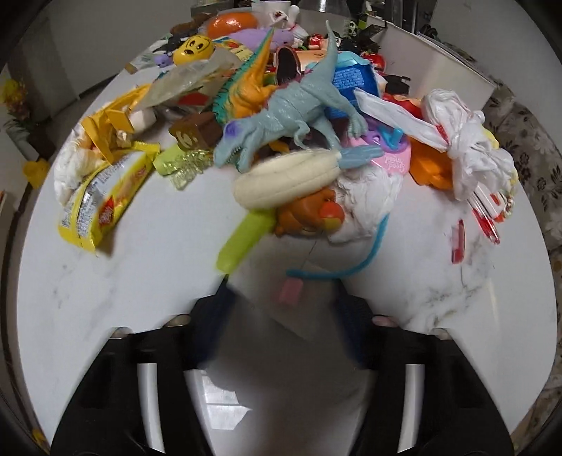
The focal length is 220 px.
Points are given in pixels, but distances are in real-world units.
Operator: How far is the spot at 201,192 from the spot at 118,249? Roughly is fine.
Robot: approx 3 inches
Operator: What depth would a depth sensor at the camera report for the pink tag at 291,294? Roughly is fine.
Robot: Around 5 inches.
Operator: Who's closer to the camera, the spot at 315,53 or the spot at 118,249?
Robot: The spot at 118,249 is closer.
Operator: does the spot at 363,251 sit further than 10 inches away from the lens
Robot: no
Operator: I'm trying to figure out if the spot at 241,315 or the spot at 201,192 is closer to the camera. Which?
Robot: The spot at 241,315, it seems.
